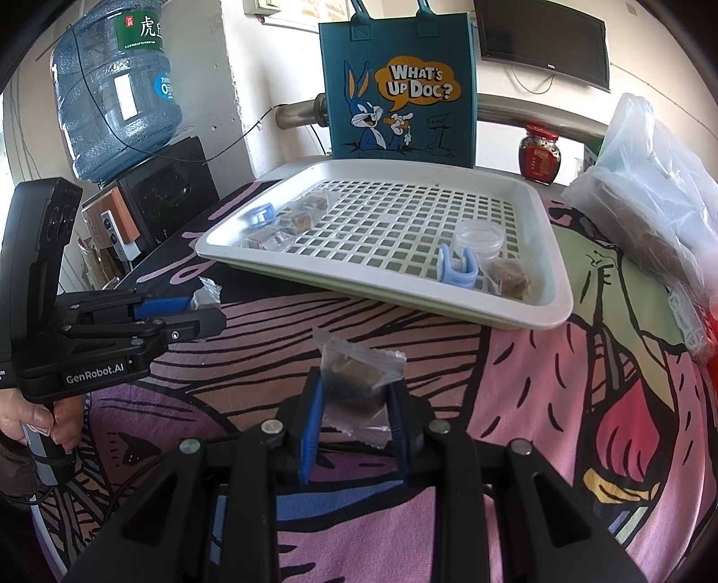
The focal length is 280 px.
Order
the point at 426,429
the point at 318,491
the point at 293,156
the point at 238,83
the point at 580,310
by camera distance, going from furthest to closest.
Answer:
the point at 293,156 → the point at 238,83 → the point at 580,310 → the point at 318,491 → the point at 426,429

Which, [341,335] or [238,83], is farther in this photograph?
[238,83]

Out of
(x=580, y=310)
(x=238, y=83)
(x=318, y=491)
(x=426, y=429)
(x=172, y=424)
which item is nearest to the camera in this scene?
(x=426, y=429)

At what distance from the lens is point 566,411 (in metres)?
0.114

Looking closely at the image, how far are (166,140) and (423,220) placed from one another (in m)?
0.515

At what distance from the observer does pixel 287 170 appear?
0.496 m

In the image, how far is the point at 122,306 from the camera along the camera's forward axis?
141 millimetres

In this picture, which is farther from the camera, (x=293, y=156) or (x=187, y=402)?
(x=293, y=156)

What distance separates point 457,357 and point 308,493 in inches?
4.45

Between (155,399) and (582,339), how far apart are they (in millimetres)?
308

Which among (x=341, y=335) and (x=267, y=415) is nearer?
(x=267, y=415)

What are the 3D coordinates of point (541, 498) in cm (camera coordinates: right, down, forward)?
(5.0, 5.3, 4.7)

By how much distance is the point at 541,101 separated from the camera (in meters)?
0.882

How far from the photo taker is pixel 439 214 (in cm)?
26.5

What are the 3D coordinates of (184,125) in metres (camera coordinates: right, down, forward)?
(-0.395, -0.410, 0.447)

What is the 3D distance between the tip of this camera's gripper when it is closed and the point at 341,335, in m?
0.053

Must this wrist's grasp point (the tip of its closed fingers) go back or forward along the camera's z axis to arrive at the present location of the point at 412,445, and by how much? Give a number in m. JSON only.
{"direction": "back", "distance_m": 0.057}

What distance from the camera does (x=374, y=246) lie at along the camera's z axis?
9.05 inches

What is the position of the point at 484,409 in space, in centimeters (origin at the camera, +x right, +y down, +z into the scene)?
(7.0, 5.8, 12.9)

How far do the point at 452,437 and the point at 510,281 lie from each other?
12.6 centimetres

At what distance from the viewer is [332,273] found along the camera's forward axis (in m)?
0.166

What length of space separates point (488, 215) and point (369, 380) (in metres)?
0.238

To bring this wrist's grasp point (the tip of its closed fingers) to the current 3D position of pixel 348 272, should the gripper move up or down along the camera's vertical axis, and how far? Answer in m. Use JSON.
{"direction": "up", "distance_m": 0.054}

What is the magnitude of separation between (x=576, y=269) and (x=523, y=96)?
1.423m

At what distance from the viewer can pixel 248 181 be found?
52.0cm

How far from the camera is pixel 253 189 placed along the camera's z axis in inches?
16.58

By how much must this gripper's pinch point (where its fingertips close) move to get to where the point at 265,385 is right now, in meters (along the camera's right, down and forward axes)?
(-0.056, 0.014, 0.027)
